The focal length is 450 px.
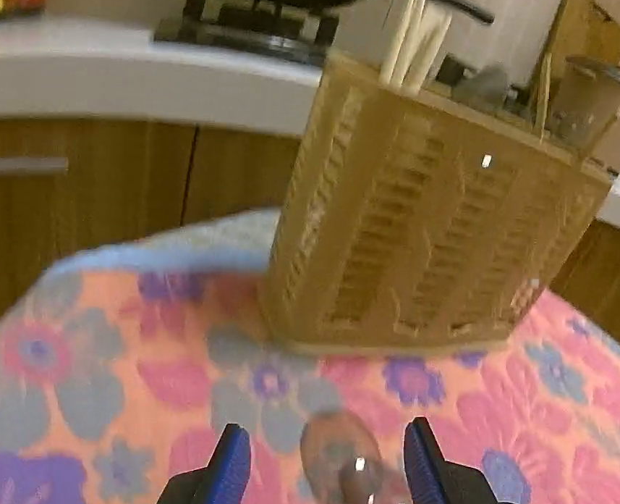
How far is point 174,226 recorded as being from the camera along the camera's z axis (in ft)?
1.311

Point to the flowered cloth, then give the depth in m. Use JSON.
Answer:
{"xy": [56, 395], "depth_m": 0.165}

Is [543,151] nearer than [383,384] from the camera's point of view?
Yes

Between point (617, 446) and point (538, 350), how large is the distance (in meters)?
0.101

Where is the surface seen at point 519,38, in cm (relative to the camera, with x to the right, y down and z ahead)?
(53.6, -58.8, 98.9)

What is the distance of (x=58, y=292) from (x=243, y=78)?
0.207m

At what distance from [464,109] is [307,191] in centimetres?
8.3

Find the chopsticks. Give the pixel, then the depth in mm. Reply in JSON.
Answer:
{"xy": [414, 36], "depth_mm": 216}

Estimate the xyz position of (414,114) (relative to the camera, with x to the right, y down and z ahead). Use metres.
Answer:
(0.041, -0.056, 0.170)

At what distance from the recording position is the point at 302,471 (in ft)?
0.565

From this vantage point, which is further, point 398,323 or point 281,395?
point 398,323

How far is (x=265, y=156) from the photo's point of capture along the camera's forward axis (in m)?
0.390

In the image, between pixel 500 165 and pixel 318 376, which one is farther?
pixel 318 376

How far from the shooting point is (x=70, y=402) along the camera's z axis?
0.164 m

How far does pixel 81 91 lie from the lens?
0.290 m

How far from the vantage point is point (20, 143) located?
11.82 inches

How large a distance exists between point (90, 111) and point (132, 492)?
276mm

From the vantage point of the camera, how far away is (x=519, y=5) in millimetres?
933

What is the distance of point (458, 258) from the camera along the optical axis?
0.224m

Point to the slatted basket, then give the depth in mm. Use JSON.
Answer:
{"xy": [432, 235], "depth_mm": 210}
